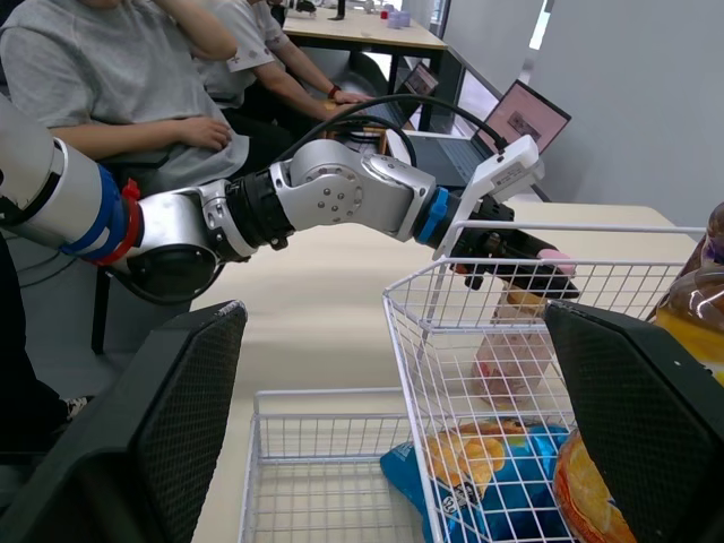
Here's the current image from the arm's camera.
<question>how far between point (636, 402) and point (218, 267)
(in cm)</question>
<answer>Roughly 35.6 centimeters.</answer>
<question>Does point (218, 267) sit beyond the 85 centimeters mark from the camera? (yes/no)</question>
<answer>no</answer>
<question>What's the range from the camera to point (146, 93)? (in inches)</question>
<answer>Looks like 40.7 inches.</answer>
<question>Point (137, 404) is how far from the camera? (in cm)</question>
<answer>Approximately 6.0 centimeters.</answer>
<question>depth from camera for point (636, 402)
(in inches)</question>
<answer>2.8 inches, roughly.</answer>
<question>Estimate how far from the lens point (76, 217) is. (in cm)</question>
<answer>Roughly 28.7 centimeters from the viewpoint.</answer>
